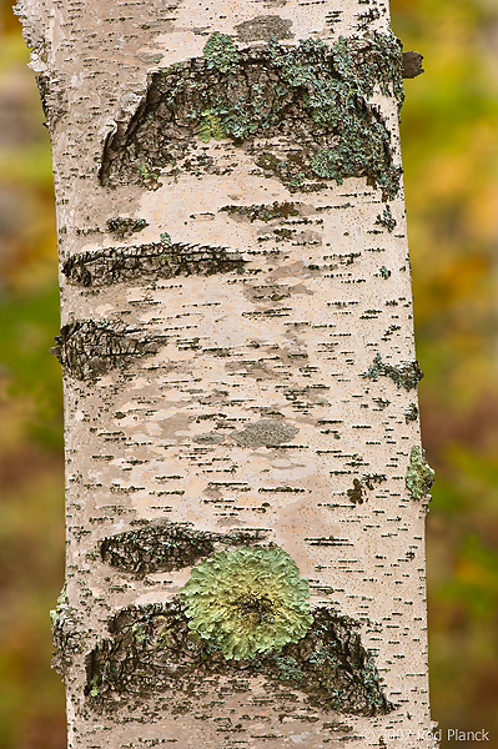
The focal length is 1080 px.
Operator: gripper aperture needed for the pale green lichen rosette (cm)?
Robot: 7.5 centimetres
